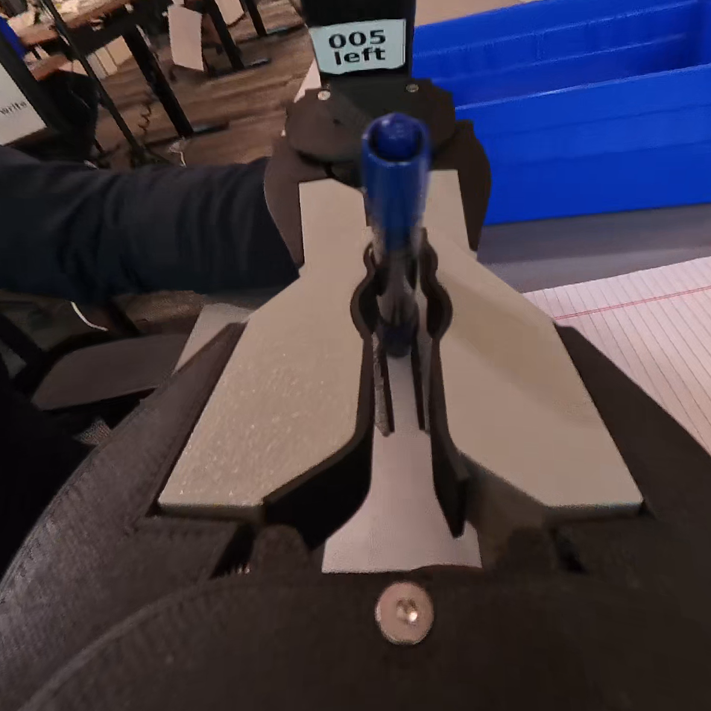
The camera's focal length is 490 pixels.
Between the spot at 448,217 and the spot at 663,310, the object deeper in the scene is the spot at 663,310.
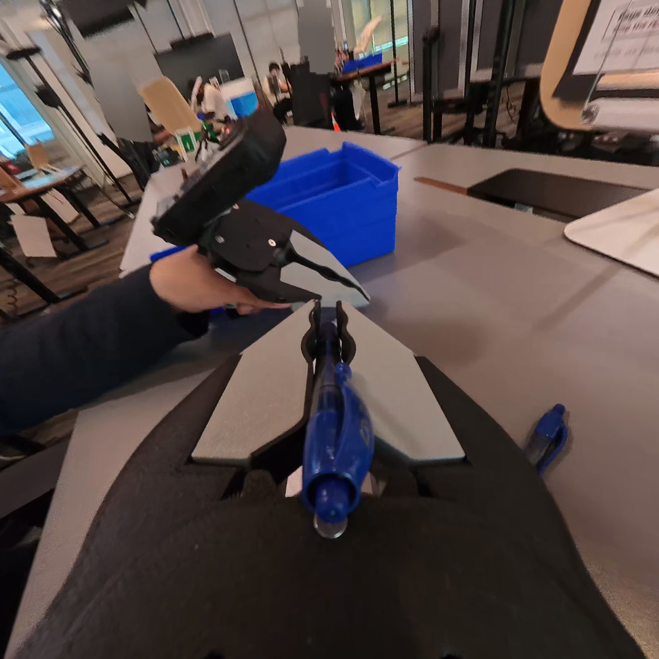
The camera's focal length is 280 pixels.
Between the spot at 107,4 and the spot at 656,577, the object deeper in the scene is the spot at 107,4.
